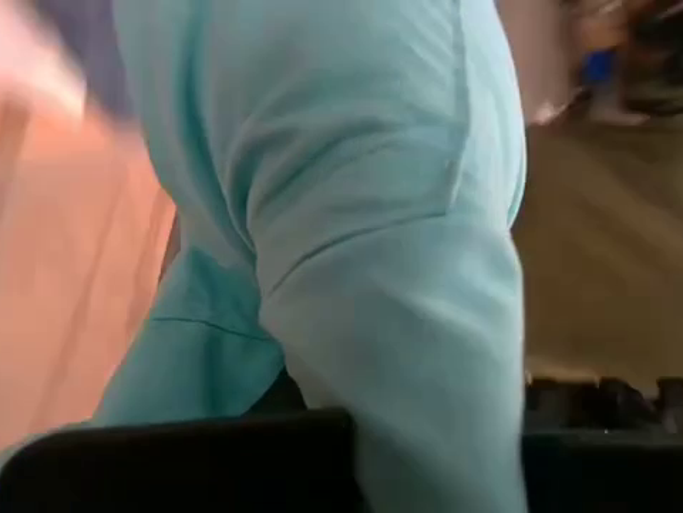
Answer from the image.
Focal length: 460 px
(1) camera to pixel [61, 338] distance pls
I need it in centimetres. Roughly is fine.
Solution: Approximately 33 cm.
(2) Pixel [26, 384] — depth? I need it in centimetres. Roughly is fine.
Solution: Approximately 31 cm.
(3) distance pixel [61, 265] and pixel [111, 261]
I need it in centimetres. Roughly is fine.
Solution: Approximately 4 cm.
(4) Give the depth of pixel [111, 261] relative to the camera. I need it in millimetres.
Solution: Approximately 349 mm.
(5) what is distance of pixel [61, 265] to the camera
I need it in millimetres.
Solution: Approximately 320 mm.
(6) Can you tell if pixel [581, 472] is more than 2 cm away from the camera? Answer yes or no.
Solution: Yes.
